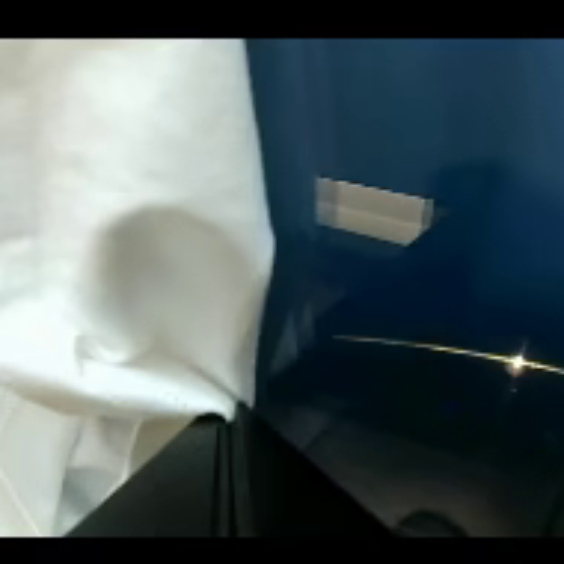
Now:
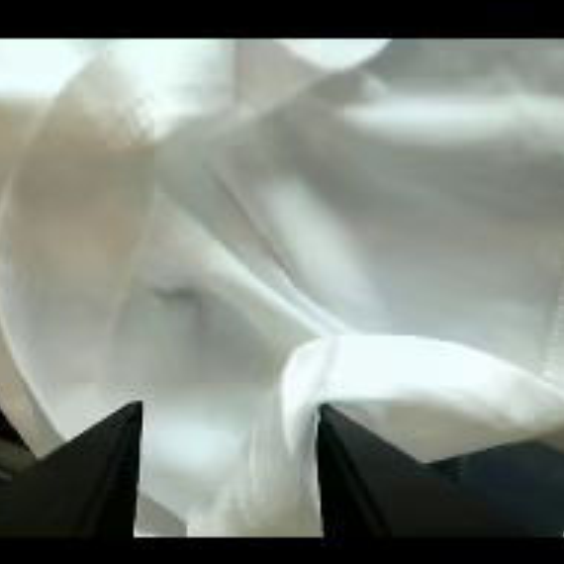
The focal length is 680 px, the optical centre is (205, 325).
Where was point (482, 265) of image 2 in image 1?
out of view
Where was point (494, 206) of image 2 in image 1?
out of view
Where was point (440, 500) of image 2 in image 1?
on the gripper
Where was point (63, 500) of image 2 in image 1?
on the gripper
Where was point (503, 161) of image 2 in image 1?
out of view
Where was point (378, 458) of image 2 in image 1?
on the gripper
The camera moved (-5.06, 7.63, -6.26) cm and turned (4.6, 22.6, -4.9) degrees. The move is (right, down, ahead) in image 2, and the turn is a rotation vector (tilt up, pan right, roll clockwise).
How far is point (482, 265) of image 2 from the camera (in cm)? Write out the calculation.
In image 1: out of view, so can't triangulate
Depth ≈ 19.4 cm
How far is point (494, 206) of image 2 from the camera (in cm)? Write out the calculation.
In image 1: out of view, so can't triangulate
Depth ≈ 18.7 cm
